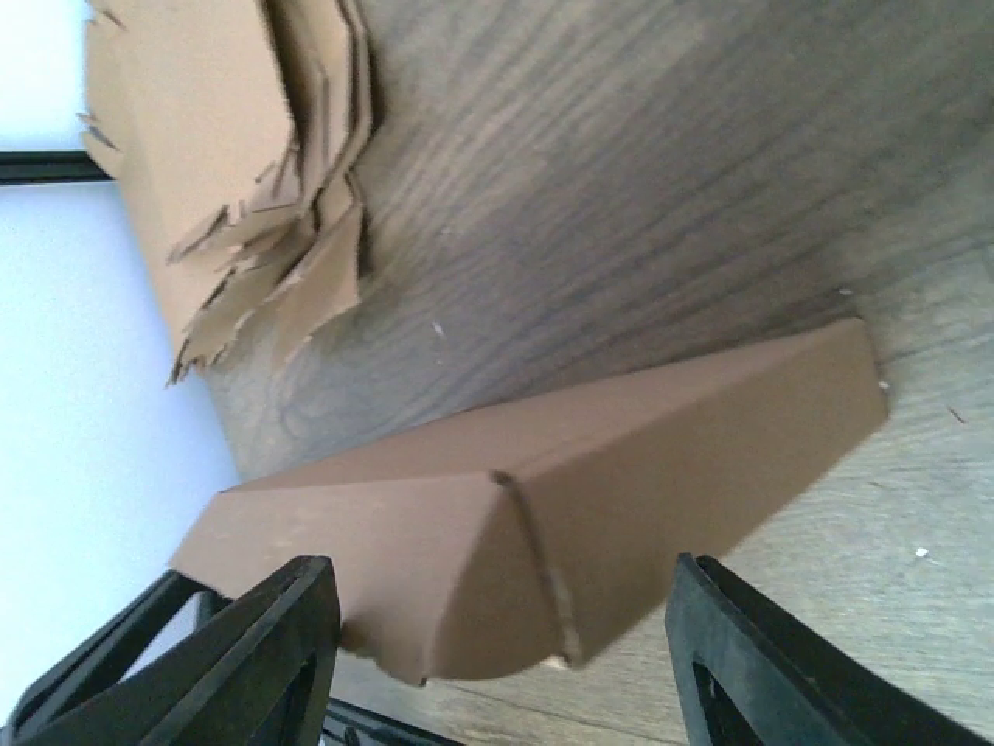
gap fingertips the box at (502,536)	1.0 centimeters
